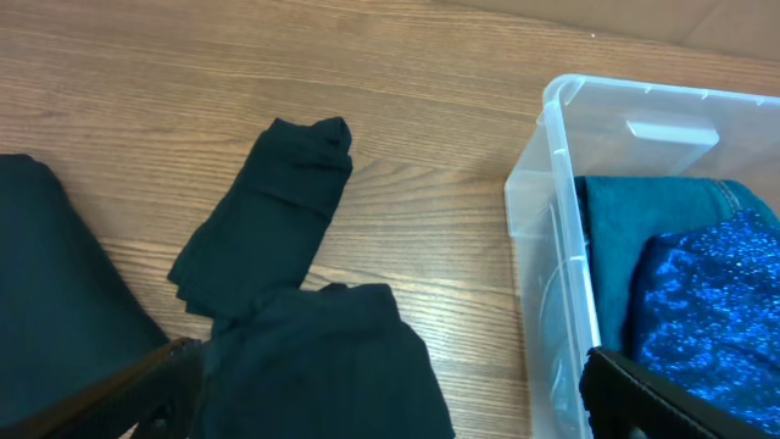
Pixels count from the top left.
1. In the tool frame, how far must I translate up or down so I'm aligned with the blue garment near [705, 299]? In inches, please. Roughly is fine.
The up/down offset of the blue garment near [705, 299] from the tool axis, in gripper coordinates, is 4 inches down.
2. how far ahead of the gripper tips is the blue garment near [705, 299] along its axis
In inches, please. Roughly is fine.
Approx. 7 inches.
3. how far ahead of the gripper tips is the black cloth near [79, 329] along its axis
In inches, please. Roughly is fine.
Approx. 6 inches.
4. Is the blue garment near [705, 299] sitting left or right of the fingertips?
Hmm, right.
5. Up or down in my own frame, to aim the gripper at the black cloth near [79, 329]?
For pointing at the black cloth near [79, 329], the required vertical shift in the gripper frame is down.
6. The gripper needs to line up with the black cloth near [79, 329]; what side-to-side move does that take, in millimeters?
223 millimeters to the left to line up with the black cloth near [79, 329].
